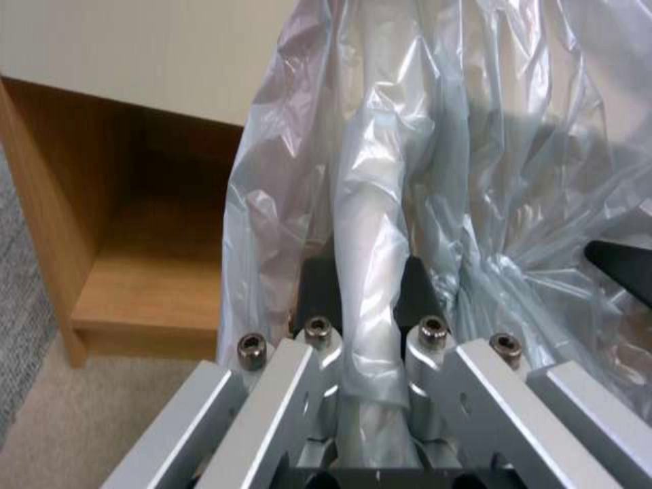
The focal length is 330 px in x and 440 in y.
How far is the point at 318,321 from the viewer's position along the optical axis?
0.328 ft

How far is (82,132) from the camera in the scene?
1.183 feet

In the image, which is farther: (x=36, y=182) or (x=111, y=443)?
(x=111, y=443)

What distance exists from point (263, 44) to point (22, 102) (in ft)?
0.648

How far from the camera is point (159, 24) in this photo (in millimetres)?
232

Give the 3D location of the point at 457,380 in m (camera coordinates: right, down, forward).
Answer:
(0.033, 0.025, 0.083)

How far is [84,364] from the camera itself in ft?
1.342

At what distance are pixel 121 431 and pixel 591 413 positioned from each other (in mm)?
443

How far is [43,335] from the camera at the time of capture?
0.418m

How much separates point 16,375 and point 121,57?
33.6cm

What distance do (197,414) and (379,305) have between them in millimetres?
56

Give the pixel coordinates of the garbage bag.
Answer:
[381, 170]

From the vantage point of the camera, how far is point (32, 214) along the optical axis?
0.296 meters

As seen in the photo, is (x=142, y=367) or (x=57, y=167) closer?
(x=57, y=167)

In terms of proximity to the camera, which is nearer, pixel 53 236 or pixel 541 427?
pixel 541 427

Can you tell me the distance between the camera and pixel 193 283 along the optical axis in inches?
17.18

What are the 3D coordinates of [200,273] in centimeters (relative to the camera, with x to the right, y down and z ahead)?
(-17.0, 2.9, 44.8)

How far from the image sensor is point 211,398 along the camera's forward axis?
0.077m
